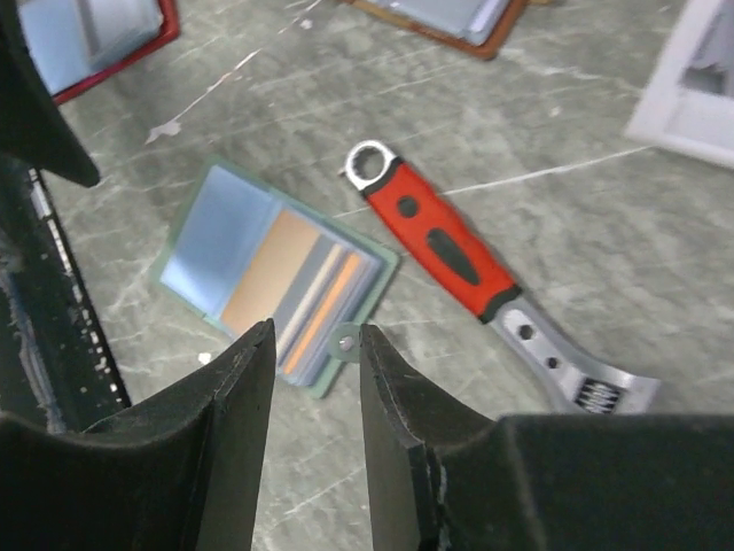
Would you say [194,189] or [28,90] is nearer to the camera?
[28,90]

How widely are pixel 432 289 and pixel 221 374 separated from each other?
21.5cm

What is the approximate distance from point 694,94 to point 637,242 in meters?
0.077

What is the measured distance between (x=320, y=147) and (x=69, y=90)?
0.787ft

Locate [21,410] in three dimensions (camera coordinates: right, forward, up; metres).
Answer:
(-0.282, 0.385, -0.110)

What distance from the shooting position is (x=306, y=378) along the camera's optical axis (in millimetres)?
309

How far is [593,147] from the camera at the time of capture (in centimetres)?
28.4

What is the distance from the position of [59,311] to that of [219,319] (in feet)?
0.534

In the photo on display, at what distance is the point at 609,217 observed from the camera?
0.916 ft

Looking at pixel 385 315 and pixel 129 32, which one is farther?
pixel 129 32

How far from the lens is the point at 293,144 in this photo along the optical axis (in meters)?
0.338

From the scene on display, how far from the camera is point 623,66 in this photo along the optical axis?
28.4 centimetres

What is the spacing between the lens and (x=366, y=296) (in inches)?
12.19

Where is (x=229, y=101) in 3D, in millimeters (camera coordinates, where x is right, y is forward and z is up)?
(-101, 357, 127)

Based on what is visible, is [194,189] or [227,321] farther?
[194,189]

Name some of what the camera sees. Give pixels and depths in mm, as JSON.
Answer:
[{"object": "card holder", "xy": [268, 270], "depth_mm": 316}, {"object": "wrench", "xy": [446, 246], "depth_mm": 287}]

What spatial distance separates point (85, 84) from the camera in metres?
0.397

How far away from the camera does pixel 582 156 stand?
0.286m
